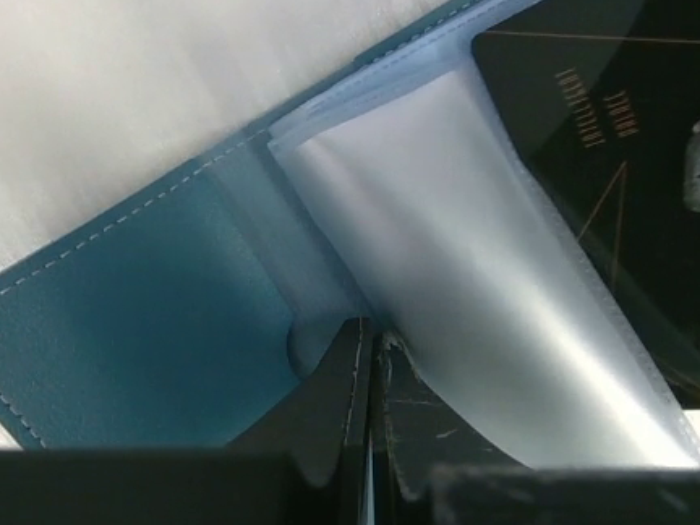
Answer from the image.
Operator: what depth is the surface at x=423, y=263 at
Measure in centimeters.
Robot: 13.1 centimeters.
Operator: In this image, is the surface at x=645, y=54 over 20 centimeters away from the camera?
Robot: Nope.
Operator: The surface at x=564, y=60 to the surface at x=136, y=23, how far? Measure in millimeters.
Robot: 87 millimeters.
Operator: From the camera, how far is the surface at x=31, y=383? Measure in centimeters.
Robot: 13.4 centimeters.
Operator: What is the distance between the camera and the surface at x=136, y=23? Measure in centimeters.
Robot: 13.4 centimeters.
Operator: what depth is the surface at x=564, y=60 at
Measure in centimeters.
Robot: 11.0 centimeters.
